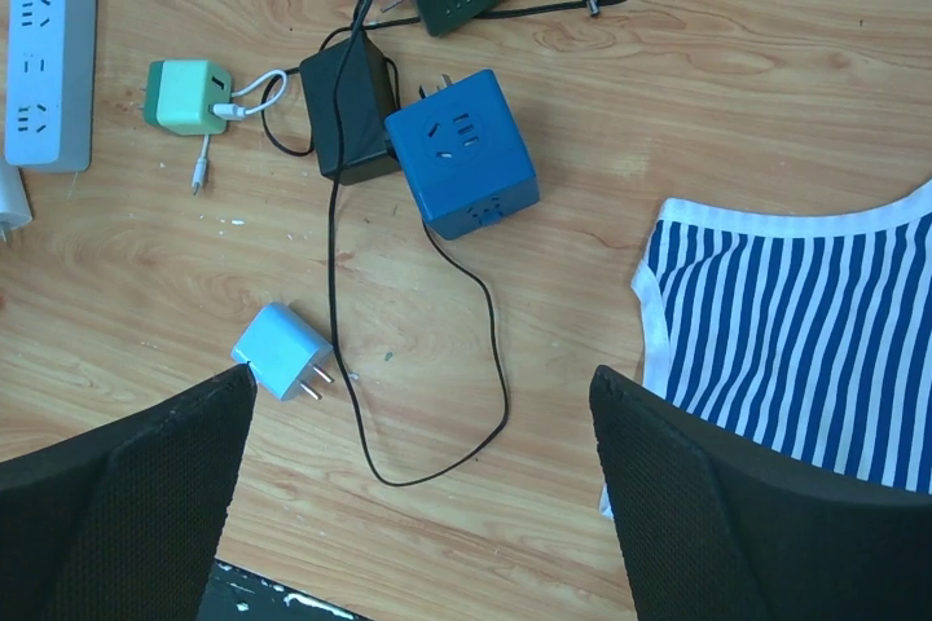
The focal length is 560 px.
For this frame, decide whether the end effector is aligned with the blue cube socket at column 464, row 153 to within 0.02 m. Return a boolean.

false

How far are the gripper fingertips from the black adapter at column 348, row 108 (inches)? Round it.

approx. 8 in

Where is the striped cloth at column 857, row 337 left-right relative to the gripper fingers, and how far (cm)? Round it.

right: 21 cm

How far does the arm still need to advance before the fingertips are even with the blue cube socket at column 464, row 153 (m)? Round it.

approx. 0.15 m

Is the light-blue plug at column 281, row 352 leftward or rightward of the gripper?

left

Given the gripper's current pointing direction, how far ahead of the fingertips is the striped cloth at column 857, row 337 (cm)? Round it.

approx. 9 cm

